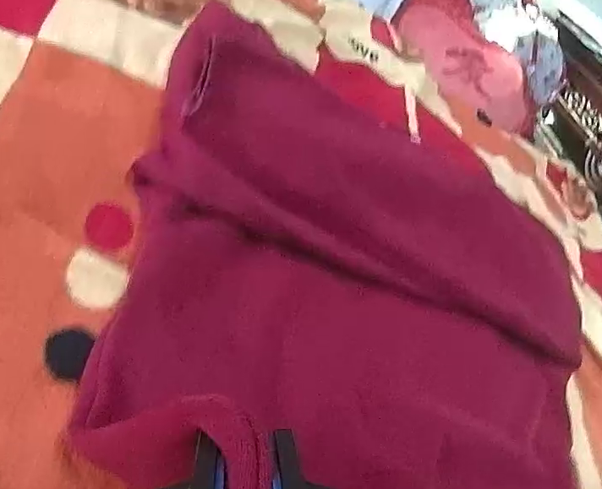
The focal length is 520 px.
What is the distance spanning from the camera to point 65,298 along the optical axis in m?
0.219

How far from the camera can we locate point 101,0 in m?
0.331

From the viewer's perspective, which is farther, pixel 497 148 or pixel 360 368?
pixel 497 148

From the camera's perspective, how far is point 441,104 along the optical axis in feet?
2.323

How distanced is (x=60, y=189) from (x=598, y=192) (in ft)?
4.587

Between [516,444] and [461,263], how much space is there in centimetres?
13.3

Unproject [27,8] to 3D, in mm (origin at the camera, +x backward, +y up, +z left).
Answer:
(-293, 168, 177)

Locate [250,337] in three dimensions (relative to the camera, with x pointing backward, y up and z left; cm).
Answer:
(-25.3, -4.6, 2.5)

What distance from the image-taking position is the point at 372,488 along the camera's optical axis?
0.749 ft

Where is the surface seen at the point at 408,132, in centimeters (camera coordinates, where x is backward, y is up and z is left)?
(-57.8, 13.0, -12.4)

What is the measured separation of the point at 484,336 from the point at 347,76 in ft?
1.104

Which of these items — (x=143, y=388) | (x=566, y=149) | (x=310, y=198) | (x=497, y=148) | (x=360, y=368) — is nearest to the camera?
(x=143, y=388)

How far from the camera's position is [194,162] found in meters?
0.285

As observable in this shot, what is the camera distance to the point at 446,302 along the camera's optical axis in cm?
35.6

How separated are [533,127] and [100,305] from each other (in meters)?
1.104

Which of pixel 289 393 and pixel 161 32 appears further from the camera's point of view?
pixel 161 32

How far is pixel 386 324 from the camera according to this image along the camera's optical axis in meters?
0.317

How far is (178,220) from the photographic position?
10.68 inches

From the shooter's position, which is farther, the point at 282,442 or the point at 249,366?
the point at 249,366

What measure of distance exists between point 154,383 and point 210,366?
0.103 feet

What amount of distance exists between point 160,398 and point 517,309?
282 mm

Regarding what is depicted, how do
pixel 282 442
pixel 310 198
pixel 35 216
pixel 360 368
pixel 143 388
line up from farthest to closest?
1. pixel 310 198
2. pixel 360 368
3. pixel 35 216
4. pixel 143 388
5. pixel 282 442

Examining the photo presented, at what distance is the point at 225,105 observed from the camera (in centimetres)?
30.2
